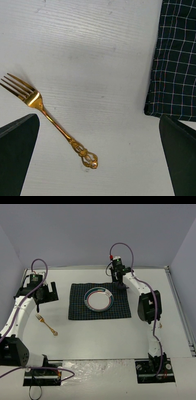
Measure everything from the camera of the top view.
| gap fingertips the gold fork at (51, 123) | 188 millimetres |
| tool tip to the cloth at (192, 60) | 222 millimetres |
